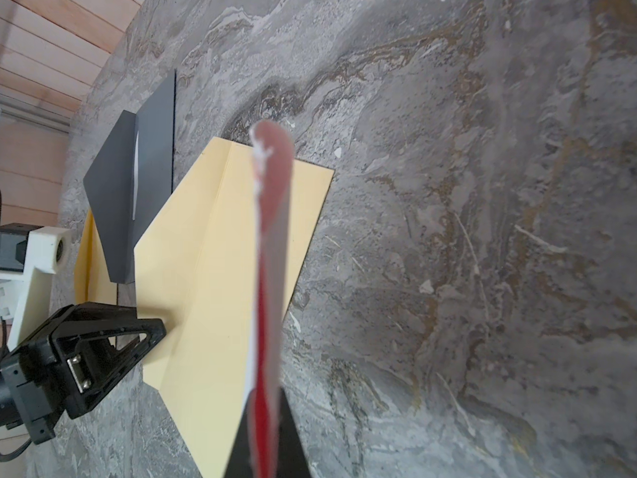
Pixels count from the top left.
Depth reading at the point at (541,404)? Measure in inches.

5.3 inches

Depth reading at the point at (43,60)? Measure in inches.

22.6 inches

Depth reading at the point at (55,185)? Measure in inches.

27.5 inches

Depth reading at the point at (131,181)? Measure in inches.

15.9 inches

